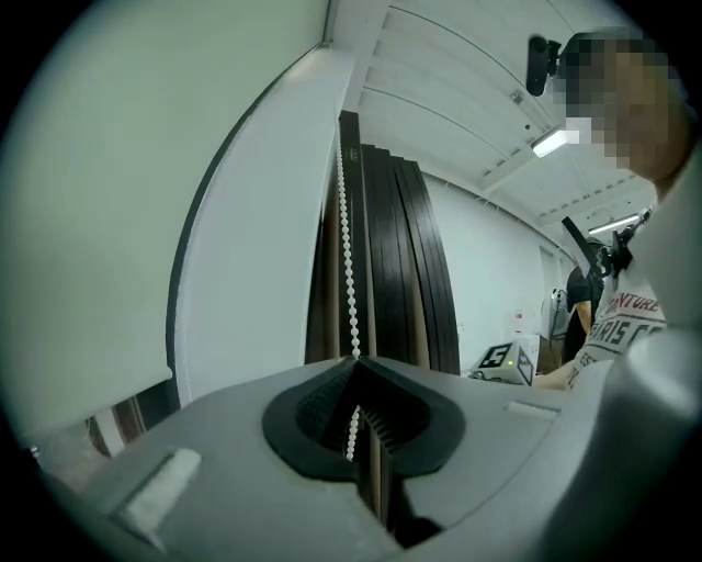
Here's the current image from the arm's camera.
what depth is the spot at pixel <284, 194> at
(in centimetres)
28.4 centimetres.

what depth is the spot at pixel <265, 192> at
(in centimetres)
27.7 centimetres.

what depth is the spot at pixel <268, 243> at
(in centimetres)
26.6 centimetres.

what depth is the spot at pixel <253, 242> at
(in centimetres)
26.1 centimetres.

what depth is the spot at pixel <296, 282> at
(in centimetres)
26.6 centimetres.

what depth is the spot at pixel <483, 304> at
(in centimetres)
160.9 centimetres.

